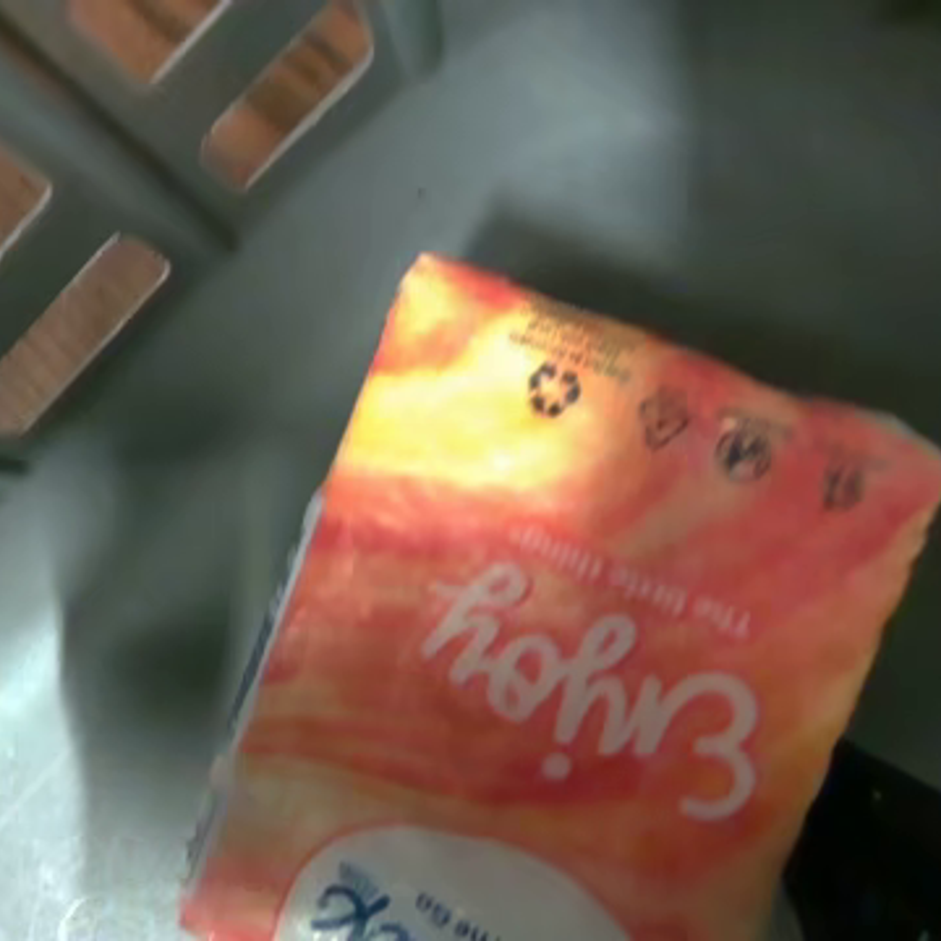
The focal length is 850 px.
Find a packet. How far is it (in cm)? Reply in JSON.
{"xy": [599, 576], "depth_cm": 7.7}
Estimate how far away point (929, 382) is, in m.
0.095
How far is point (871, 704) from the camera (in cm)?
9.7
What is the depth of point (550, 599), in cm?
7.8
